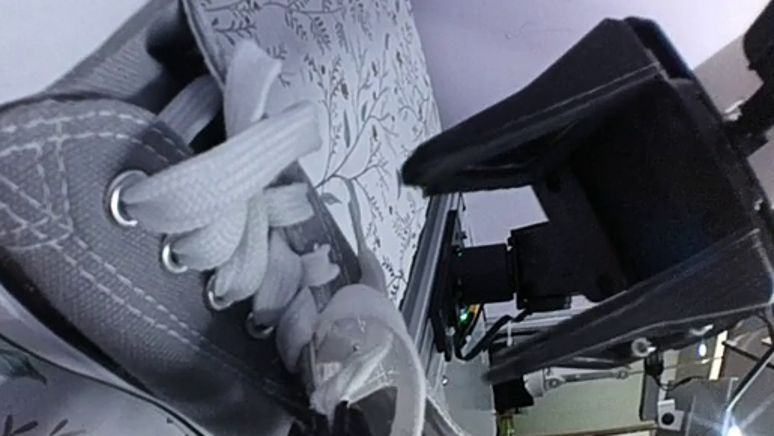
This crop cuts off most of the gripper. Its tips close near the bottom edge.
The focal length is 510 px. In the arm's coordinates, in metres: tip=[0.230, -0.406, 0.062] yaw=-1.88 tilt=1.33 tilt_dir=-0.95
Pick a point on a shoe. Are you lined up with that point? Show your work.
Shoe: pixel (111, 206)
Where the gripper would land if lowered straight down: (266, 425)
Error right in the picture ≈ -0.050 m
Error up in the picture ≈ 0.031 m
Picture right, in the arm's axes = (cos(yaw), sin(yaw)) = (cos(-1.88), sin(-1.88)) = (-0.304, -0.953)
Picture up, in the arm's axes = (-sin(yaw), cos(yaw)) = (0.953, -0.304)
Move = error right · picture right + error up · picture up = -0.050 · (-0.304, -0.953) + 0.031 · (0.953, -0.304) = (0.045, 0.038) m
Target = tip + move = (0.230, -0.406) + (0.045, 0.038) = (0.275, -0.368) m
Distance to move = √(0.045² + 0.038²) = 0.059 m
Lined up (within 0.02 m)? 0.059 ≥ 0.02, so no
